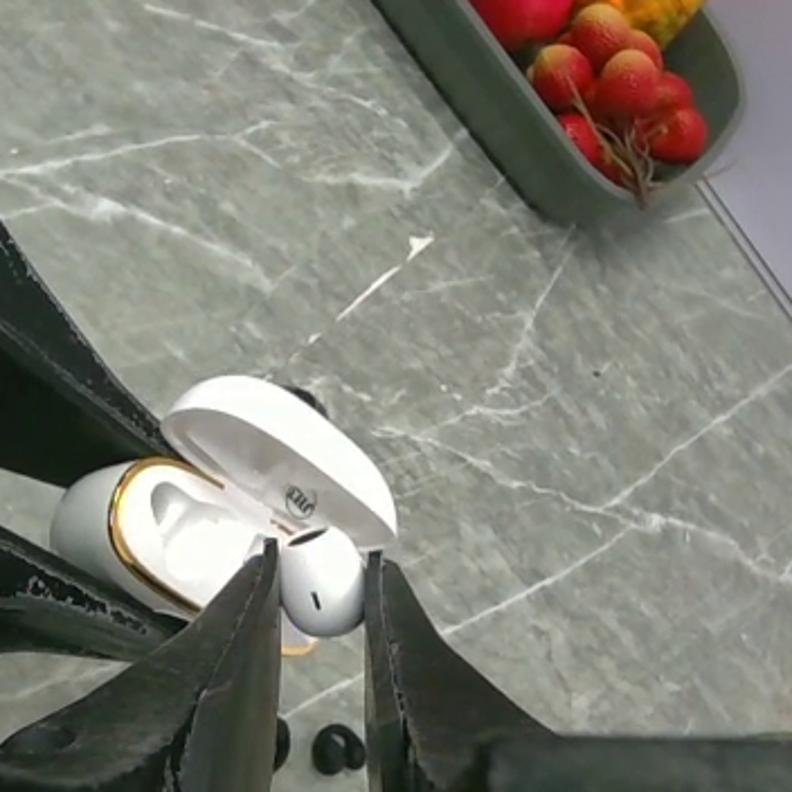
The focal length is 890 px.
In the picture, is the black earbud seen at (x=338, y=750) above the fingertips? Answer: no
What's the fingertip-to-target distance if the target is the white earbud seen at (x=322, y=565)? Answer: 0.3 inches
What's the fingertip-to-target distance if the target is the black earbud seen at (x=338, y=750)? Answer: 10.9 inches
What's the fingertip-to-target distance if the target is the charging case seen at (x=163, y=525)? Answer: 1.1 inches
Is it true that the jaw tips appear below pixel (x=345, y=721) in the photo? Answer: no
